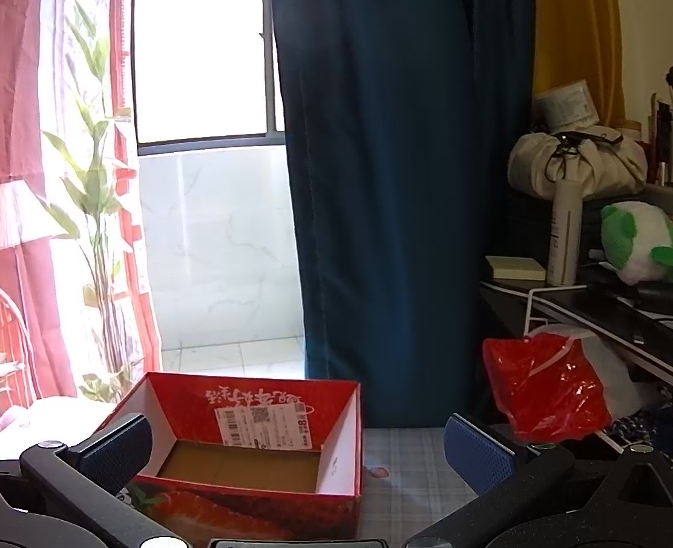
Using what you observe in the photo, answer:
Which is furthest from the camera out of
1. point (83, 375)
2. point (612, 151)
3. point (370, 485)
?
point (83, 375)

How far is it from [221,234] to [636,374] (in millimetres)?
1999

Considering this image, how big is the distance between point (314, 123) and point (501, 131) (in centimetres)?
34.2

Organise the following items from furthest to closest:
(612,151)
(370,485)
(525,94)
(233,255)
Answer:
(233,255) → (525,94) → (612,151) → (370,485)

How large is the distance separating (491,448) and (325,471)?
471 millimetres

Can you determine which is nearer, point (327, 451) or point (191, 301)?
point (327, 451)

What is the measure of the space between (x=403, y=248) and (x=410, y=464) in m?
0.307

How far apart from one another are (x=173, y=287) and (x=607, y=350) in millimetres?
2074

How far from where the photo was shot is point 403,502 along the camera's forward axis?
1.724 feet

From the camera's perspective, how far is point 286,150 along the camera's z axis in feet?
2.085

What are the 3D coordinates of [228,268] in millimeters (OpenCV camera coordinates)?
(-541, -29, 2233)

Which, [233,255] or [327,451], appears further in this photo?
[233,255]

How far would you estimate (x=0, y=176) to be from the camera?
0.636 meters

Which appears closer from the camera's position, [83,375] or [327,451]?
[327,451]

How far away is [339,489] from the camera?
1.425 ft

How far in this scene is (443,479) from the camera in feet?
1.854

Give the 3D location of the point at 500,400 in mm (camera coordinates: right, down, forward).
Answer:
(205, 153, 520)

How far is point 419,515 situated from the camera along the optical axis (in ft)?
1.635

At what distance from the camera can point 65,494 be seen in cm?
6.1

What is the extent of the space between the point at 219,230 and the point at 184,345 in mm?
634

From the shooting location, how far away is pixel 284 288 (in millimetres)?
2331

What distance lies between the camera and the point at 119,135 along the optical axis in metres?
1.034

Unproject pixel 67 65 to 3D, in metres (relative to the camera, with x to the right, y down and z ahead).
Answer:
(-0.577, -0.477, 0.794)
